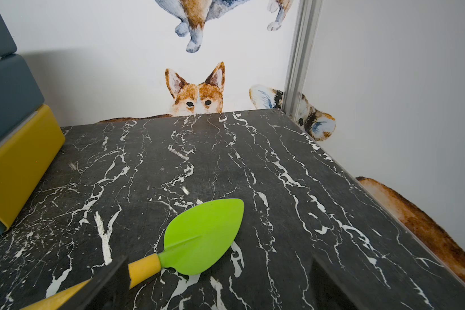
Q: Is the green trowel at (201,232) to the gripper's left or to its right? Answer in a sentence.
A: With respect to the fingers, the green trowel at (201,232) is located on the left.
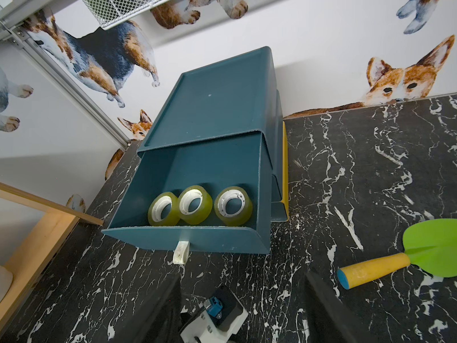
Q: Is the green toy trowel at (446,245) to the gripper's left or to its right? Answer in a sentence.
A: With respect to the fingers, the green toy trowel at (446,245) is located on the right.
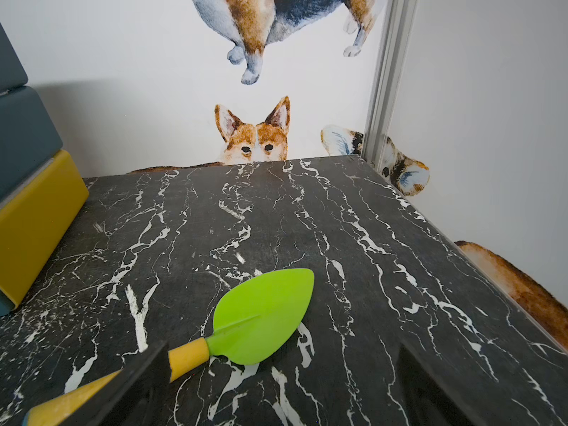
Q: Is the green shovel at (260,310) to the gripper's left or to its right? Answer in a sentence.
A: With respect to the fingers, the green shovel at (260,310) is located on the left.
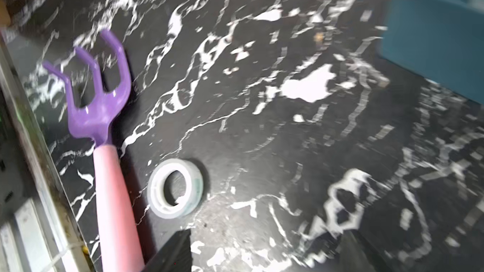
Q: Is the purple fork at (89,120) to the gripper's left or to its right? Answer in a sentence.
A: With respect to the fingers, the purple fork at (89,120) is located on the left.
